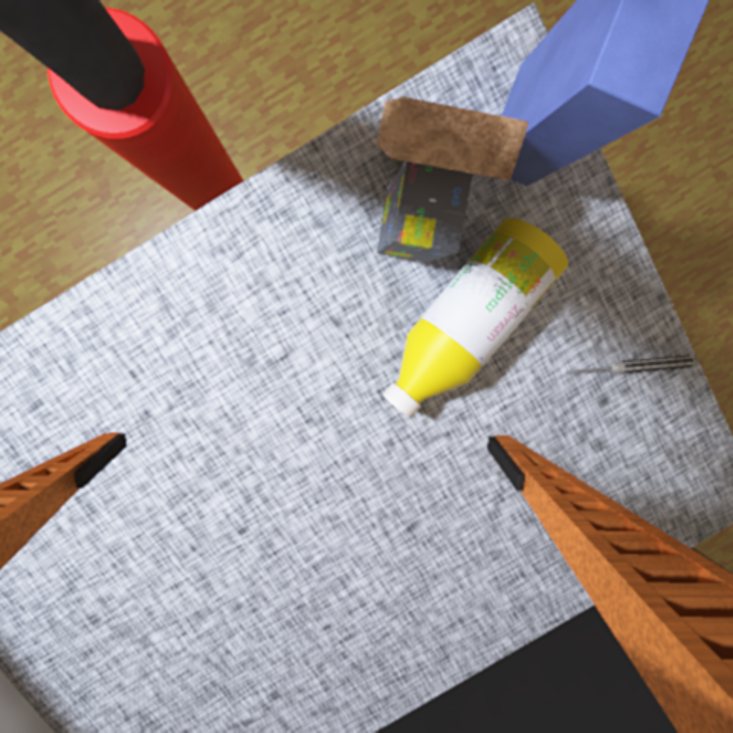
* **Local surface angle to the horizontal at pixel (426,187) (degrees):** 0
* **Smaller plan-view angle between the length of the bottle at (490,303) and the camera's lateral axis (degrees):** 50
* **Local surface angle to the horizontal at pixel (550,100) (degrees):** 90
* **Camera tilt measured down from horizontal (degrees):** 79
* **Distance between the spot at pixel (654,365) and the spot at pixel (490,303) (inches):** 7.4
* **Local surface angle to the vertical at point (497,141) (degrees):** 69
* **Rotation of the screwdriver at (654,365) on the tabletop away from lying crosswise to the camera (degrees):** 4
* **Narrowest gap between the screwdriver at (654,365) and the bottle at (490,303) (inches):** 3.1
